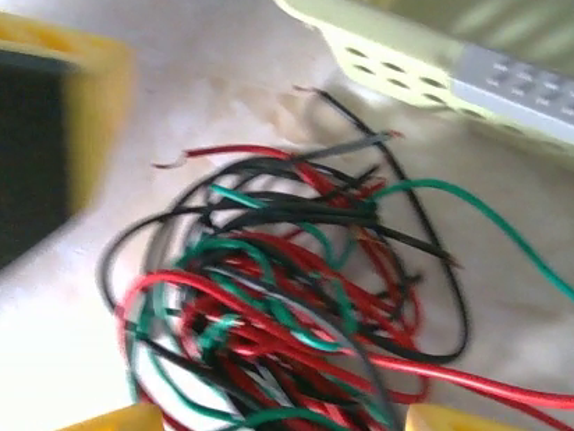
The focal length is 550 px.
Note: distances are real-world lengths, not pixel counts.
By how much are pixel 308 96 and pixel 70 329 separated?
15.3 centimetres

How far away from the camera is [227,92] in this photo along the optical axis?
0.829 ft

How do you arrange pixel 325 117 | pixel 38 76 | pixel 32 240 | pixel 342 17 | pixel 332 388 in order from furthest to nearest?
pixel 325 117 > pixel 332 388 > pixel 342 17 > pixel 32 240 > pixel 38 76

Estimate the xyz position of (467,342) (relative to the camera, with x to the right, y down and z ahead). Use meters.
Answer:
(0.066, 0.046, 0.200)

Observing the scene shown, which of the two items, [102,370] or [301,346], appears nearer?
[301,346]

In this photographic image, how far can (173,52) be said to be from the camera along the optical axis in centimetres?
26.5

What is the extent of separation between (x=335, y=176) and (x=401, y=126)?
0.112 feet

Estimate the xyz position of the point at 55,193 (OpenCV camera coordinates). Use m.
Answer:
(-0.046, -0.004, 0.108)

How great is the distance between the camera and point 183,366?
0.584ft

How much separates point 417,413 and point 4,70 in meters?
0.085

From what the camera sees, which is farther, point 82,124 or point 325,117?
point 325,117

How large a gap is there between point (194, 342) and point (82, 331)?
96mm

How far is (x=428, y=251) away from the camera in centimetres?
20.5

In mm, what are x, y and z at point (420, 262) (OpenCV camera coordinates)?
(52, 19, 214)

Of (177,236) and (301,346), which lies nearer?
(301,346)

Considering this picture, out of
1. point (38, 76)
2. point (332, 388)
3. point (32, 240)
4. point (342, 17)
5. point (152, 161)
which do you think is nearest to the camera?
point (38, 76)

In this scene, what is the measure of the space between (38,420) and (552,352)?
22.1 cm

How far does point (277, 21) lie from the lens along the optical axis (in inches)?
9.93

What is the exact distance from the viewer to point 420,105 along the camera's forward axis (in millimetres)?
219

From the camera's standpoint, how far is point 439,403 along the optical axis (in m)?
0.201

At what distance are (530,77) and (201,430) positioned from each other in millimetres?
171

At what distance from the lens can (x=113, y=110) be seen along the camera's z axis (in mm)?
114

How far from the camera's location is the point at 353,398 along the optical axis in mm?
191
